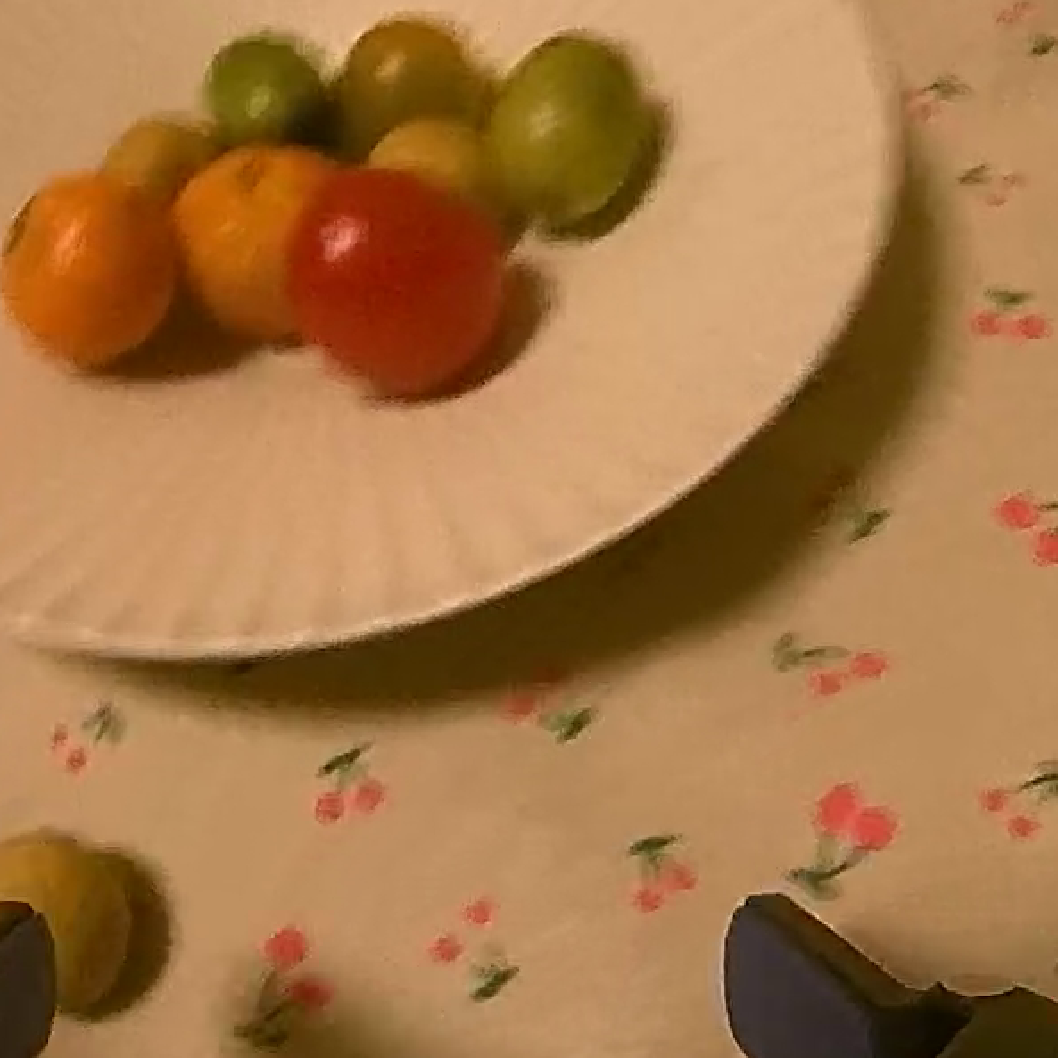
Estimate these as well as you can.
### Pulling the tangerine at <88, 250> to centre it in the picture: is the trailing edge its left or right side?
(a) right
(b) left
(b)

### Suppose this picture is shown in a mirrored, selfie-style preview. Does the tangerine at <88, 250> appear on the left or right side of the red tomato at <395, 266>?
(a) left
(b) right
(b)

